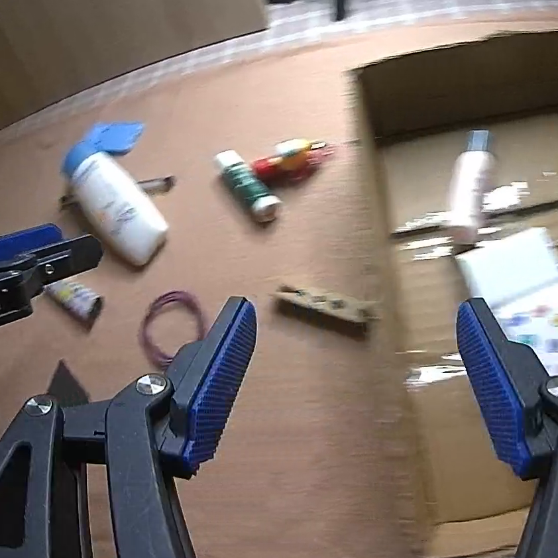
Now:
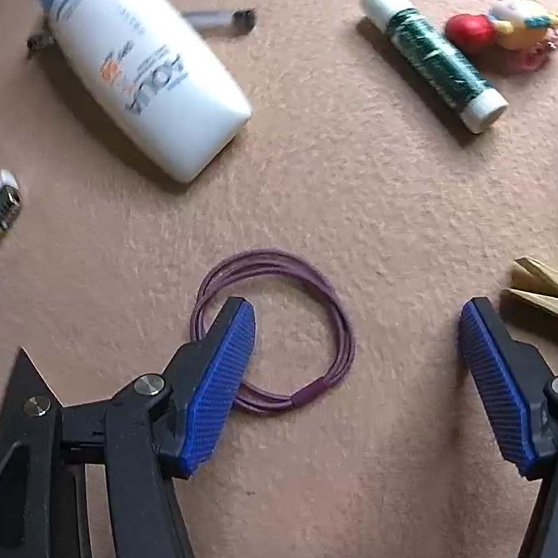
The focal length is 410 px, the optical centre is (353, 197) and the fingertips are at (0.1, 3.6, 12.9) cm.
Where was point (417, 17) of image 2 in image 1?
[238, 166]
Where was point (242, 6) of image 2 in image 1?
[167, 174]
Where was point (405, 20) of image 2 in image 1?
[231, 170]
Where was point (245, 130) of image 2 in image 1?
[166, 237]
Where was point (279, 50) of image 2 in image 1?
[183, 195]
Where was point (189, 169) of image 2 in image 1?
[141, 259]
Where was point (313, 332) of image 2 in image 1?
[189, 326]
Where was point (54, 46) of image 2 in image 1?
[75, 203]
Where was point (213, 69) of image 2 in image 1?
[150, 209]
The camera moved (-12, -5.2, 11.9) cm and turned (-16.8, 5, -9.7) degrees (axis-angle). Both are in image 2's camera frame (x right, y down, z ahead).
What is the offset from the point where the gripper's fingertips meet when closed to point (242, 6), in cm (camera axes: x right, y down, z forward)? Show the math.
In image 1: (167, 174)
Lens distortion: too large to triangulate
Depth ~ 16.6 cm
Right of the camera ~ -5.0 cm
Down from the camera ~ -8.6 cm
Offset = (right, down, depth) - fingertips = (-5.0, -8.6, 16.6) - (0.1, 3.6, 12.9) = (-5.1, -12.2, 3.7) cm
Would closing now pinch that exact spot? no
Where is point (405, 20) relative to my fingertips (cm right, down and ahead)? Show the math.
In image 1: (231, 170)
Lens distortion: noticeable, but triangulation still works here
Without the rotation = (231, 170) rotated by (16.8, -5, 9.7) degrees = (198, 14)
Parallax in x = 198 - 405 = -207 px
Pixels from centre = 198 - 353 = -155 px
Depth = (focal length * move right - pixels from centre * move ahead) / parallax = (410 * (-12) - (-155) * 11.9) / (-207) = (-4920 - (-1844.5)) / (-207) = -3075.5 / (-207) = 14.9 cm
Right of the camera ~ 2.1 cm
Down from the camera ~ -7.0 cm
Offset = (right, down, depth) - fingertips = (2.1, -7.0, 14.9) - (0.1, 3.6, 12.9) = (2.0, -10.6, 2.0) cm
Would closing now pinch that exact spot? no
